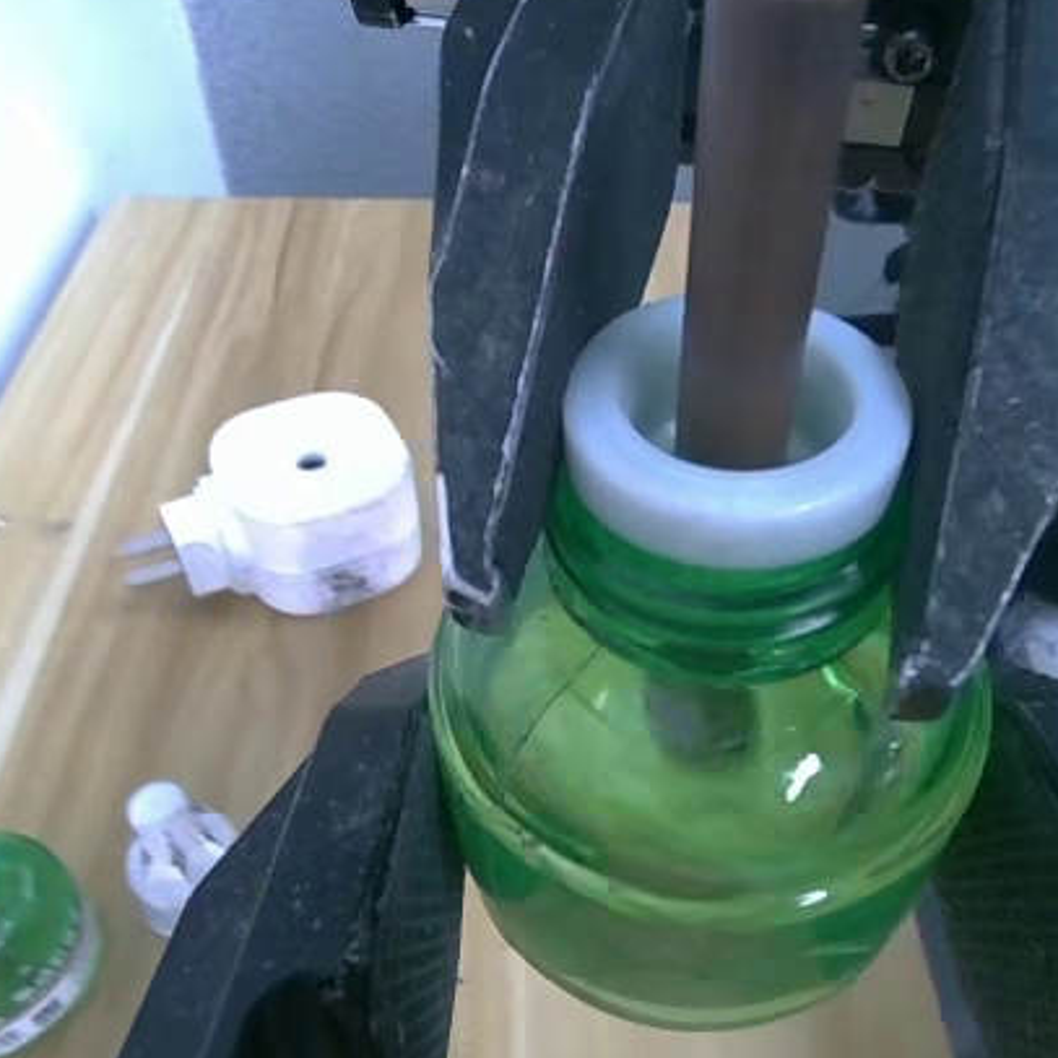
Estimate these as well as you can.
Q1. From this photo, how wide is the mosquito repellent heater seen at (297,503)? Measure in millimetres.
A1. 72 mm

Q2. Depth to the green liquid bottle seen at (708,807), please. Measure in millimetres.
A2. 66 mm

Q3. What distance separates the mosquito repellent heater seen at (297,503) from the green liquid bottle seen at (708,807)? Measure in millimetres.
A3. 239 mm

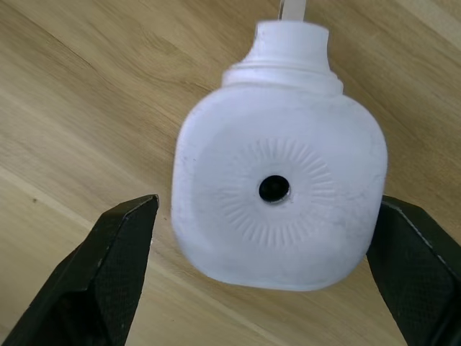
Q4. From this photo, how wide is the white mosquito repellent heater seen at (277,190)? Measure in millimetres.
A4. 56 mm

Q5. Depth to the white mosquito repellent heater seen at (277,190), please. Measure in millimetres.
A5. 80 mm

